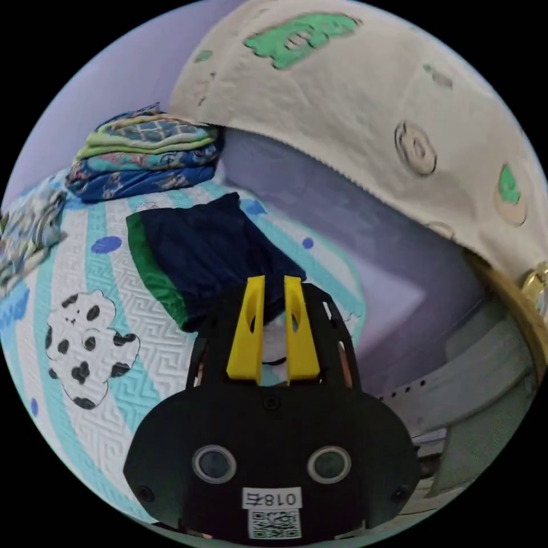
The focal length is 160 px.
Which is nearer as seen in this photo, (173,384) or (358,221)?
(173,384)

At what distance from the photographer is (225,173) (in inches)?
25.61

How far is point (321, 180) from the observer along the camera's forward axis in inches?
16.48

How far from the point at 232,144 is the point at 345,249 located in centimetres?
66.4

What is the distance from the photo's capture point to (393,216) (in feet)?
1.095

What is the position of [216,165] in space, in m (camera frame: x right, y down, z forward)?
(-0.292, -0.567, 0.658)

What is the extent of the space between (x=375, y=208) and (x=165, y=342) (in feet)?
1.816

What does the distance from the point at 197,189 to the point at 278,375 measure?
0.741 meters

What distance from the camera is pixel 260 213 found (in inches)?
21.57

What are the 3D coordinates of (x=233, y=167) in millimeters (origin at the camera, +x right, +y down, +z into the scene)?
(-189, -504, 612)

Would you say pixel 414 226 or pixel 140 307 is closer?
pixel 140 307

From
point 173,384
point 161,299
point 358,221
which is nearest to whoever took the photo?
point 173,384

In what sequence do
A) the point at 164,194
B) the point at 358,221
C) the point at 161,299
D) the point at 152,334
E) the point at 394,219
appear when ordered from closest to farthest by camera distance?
the point at 152,334 < the point at 161,299 < the point at 394,219 < the point at 358,221 < the point at 164,194

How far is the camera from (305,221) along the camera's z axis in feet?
1.675

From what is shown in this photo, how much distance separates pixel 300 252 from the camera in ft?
1.551

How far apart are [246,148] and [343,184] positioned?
43.3 cm

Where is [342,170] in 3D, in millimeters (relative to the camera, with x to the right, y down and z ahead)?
(140, -225, 271)

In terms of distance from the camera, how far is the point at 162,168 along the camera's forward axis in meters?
0.455

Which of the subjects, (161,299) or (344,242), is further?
(344,242)

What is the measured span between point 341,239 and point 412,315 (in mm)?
327

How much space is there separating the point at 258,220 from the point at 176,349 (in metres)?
0.450

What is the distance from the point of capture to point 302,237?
1.650ft

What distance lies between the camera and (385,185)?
0.236 m
